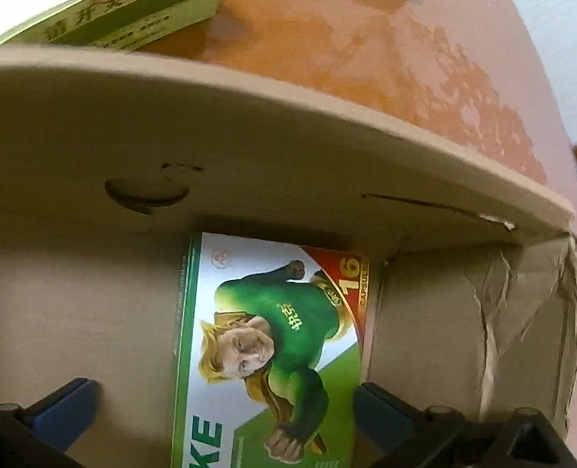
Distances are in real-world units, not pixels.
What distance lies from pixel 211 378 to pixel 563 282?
4.66 inches

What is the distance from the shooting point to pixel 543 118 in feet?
0.777

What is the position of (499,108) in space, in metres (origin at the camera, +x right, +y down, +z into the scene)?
(0.129, -0.079, 0.213)

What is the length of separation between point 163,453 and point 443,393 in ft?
0.348

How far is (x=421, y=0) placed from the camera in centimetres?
20.6

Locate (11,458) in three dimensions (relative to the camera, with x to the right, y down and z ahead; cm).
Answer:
(-5.1, 4.1, 5.3)

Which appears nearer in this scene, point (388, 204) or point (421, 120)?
point (388, 204)

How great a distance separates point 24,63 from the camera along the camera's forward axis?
5.0 cm

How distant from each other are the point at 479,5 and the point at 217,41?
0.686 feet

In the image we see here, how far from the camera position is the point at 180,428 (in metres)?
0.109

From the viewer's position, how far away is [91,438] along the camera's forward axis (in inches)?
4.70

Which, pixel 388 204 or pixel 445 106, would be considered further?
pixel 445 106

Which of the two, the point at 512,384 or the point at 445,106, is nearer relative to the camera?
the point at 512,384

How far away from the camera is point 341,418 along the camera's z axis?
13.1 cm

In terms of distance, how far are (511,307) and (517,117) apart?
159 mm

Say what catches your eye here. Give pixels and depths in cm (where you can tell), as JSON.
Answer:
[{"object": "open cardboard box", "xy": [187, 137]}, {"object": "green capsule box", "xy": [273, 353], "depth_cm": 12.4}]

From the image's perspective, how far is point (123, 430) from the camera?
124 millimetres

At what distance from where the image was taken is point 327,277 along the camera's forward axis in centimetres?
12.9
